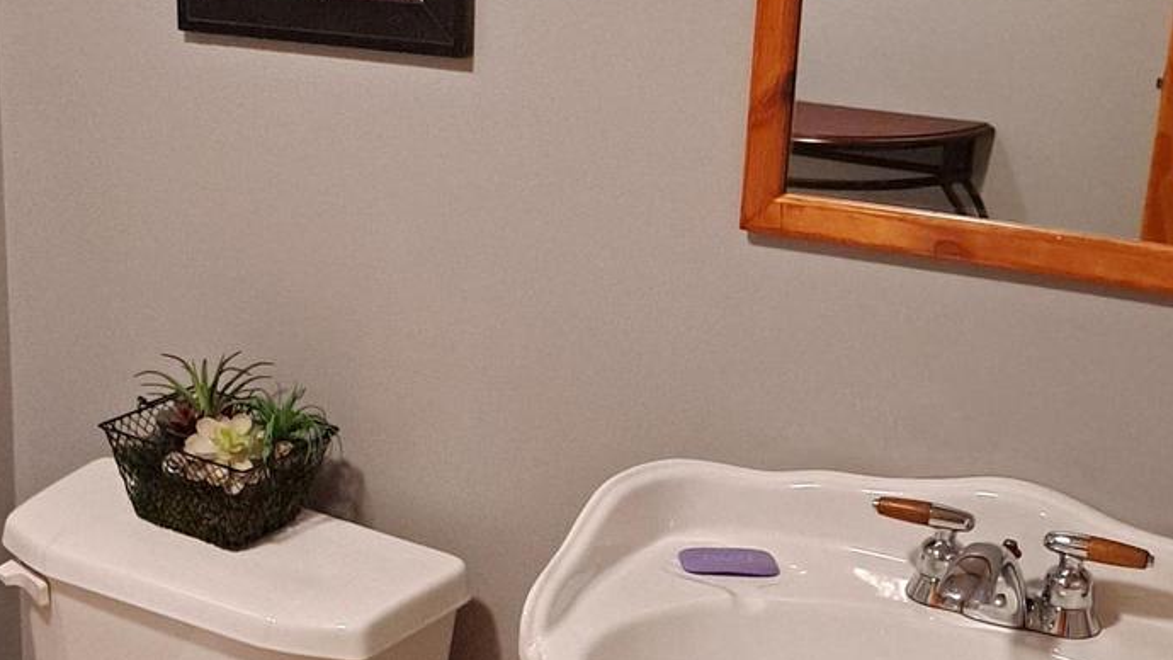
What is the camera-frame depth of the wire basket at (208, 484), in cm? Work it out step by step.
Edge pixels: (101, 427), (329, 458)
True size across the line of sight ≈ 25.0 cm
Size in the image = √((329 - 101)² + (458 - 427)²) = 230 px
Focal length ≈ 1890 px
Distance from the camera = focal length · true size / size in the image = 1890 · 25.0 / 230 = 205.4 cm
